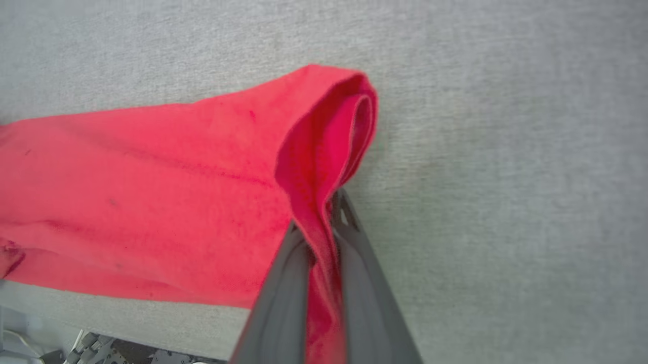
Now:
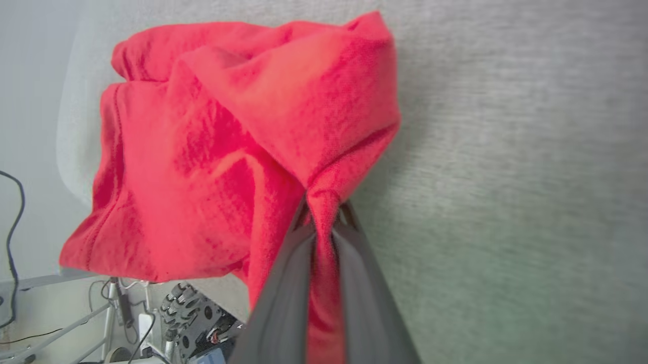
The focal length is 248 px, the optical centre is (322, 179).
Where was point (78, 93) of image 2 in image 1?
out of view
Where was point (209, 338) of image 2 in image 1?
out of view
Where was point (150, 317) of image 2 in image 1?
out of view
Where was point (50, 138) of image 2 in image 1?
out of view
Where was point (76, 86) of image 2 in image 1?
out of view
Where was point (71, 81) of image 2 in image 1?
out of view
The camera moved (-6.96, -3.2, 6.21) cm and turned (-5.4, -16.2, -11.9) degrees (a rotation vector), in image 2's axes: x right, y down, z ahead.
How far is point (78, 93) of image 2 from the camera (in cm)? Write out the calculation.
Match in image 1: out of view, so can't triangulate
Depth ≈ 32.5 cm
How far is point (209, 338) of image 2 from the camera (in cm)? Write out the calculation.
Match in image 1: out of view, so can't triangulate
Depth ≈ 44.9 cm
